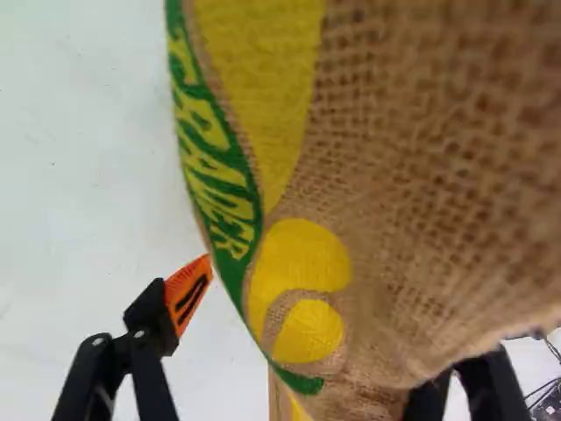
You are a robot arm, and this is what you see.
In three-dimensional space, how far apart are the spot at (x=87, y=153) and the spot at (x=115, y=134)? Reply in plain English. The real-world distance between the spot at (x=87, y=153) and the spot at (x=115, y=134) is approximately 4.7 cm.
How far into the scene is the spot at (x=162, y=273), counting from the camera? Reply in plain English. Judging by eye, the spot at (x=162, y=273) is 37.3 cm from the camera.
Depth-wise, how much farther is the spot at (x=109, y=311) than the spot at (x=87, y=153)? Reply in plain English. Subtracting the depth of the spot at (x=87, y=153) from that of the spot at (x=109, y=311) gives 12.2 cm.
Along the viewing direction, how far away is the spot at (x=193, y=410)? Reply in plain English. The spot at (x=193, y=410) lies at roughly 60.6 cm from the camera.
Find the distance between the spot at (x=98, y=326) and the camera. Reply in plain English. In camera coordinates, the spot at (x=98, y=326) has a depth of 40.4 cm.
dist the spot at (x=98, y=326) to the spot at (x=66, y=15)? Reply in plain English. The spot at (x=66, y=15) lies at a distance from the spot at (x=98, y=326) of about 49.2 cm.
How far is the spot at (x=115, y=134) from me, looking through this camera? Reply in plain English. The spot at (x=115, y=134) appears at a camera distance of 26.5 cm.
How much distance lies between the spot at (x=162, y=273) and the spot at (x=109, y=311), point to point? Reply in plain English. The spot at (x=109, y=311) lies at a distance from the spot at (x=162, y=273) of about 14.1 cm.
